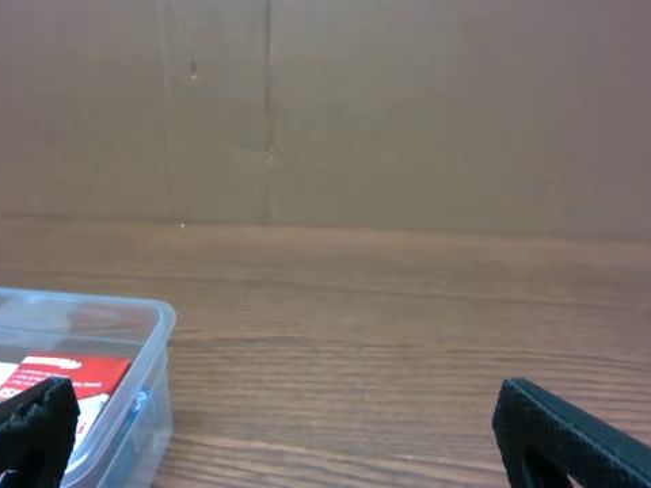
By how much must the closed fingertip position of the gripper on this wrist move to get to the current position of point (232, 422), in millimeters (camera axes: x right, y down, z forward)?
(-59, 97, 225)

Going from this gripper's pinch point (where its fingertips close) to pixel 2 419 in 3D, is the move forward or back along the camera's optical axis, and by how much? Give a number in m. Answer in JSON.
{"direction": "back", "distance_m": 0.026}

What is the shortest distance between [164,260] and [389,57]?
383mm

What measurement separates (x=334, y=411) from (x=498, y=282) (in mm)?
275

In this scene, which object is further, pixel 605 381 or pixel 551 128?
pixel 551 128

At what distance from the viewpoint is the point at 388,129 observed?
597 mm

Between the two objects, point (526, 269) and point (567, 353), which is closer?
point (567, 353)

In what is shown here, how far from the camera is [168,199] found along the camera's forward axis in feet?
2.10

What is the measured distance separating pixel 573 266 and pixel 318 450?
1.354 ft

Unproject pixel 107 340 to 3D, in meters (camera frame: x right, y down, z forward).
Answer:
(-0.151, 0.067, 0.291)

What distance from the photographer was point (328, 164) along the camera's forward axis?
617 mm

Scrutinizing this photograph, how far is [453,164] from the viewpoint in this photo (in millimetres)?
614

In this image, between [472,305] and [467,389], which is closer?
[467,389]

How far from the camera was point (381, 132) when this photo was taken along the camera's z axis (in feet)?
1.97

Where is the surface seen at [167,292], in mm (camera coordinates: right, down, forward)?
(-176, 53, 473)

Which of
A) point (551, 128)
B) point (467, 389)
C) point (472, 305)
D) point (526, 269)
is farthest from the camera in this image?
point (551, 128)

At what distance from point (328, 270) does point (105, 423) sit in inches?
14.06

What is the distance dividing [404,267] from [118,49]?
18.46 inches

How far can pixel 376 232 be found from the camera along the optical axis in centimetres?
63.5

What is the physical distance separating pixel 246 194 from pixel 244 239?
75 millimetres

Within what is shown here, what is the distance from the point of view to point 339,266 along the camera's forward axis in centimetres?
54.0

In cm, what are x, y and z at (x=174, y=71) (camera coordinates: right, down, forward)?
(-20.3, -23.2, 57.0)

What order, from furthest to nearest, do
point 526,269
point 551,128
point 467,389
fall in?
point 551,128 → point 526,269 → point 467,389

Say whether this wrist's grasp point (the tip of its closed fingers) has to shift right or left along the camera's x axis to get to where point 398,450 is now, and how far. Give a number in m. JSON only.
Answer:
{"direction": "right", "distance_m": 0.059}

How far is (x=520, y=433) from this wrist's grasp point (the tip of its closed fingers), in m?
0.05

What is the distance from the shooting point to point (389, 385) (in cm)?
36.3

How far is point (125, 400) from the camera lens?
214mm
